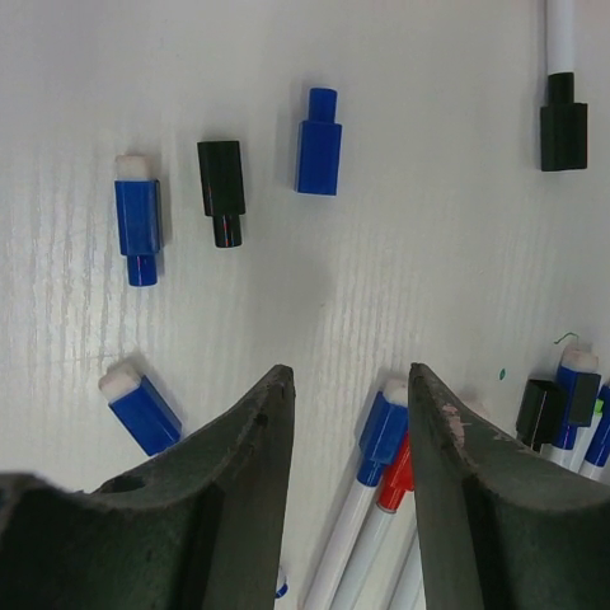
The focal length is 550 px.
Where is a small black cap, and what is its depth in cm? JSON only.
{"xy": [563, 115], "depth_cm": 18.9}
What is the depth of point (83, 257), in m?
0.177
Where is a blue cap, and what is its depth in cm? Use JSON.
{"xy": [319, 132], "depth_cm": 17.3}
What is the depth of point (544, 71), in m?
0.195
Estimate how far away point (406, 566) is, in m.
0.233
